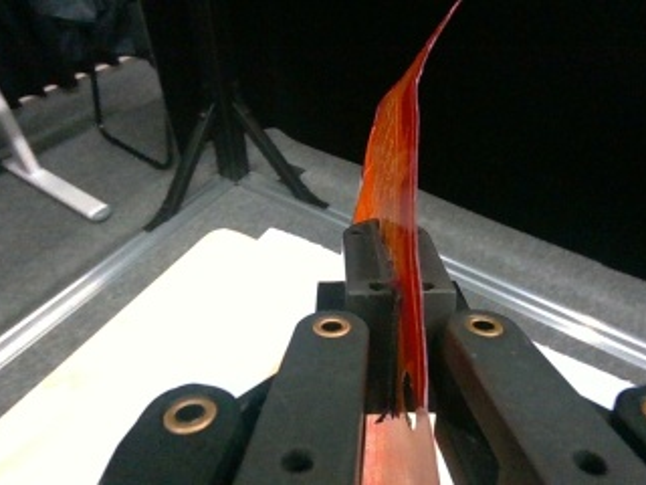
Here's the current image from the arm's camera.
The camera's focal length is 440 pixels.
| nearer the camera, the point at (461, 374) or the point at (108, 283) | point at (461, 374) |
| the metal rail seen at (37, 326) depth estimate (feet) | 3.7 |
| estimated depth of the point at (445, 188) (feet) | 4.5 |
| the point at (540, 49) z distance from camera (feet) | 3.2 |
